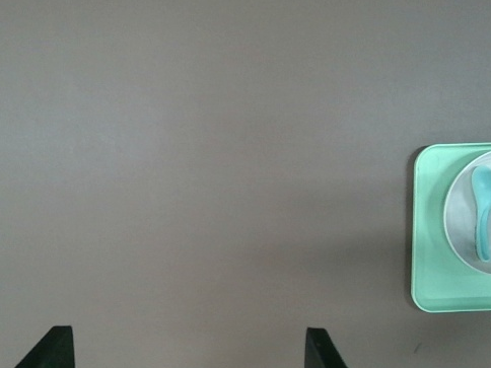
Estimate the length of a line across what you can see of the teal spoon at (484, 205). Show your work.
True size: about 14.5 cm
Opposite edges: (484, 166), (484, 261)
Size in the image = 261 - 166 = 95 px
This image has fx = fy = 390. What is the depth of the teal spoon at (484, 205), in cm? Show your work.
Depth = focal length * true size / size in the image = 390 * 14.5 / 95 = 59.5 cm
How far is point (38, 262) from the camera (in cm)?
61.6
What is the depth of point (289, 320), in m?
0.629
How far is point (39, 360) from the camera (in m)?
0.124
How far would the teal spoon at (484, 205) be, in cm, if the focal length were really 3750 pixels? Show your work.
Depth = focal length * true size / size in the image = 3750 * 14.5 / 95 = 572.4 cm
